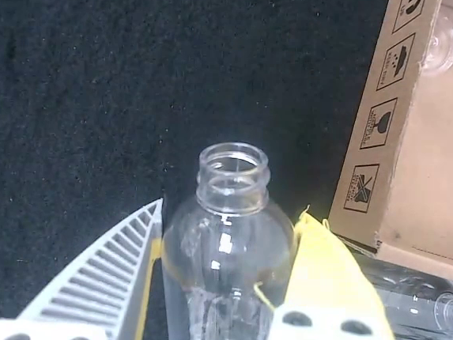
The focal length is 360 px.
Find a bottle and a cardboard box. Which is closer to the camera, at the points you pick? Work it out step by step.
Bottle: at (228, 239), depth ≈ 10.7 cm
Cardboard box: at (402, 206), depth ≈ 19.8 cm
Depths: 10.7 < 19.8
Closer to the camera: bottle
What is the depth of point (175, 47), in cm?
19.2
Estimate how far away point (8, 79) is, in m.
0.184
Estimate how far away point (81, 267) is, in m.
0.094
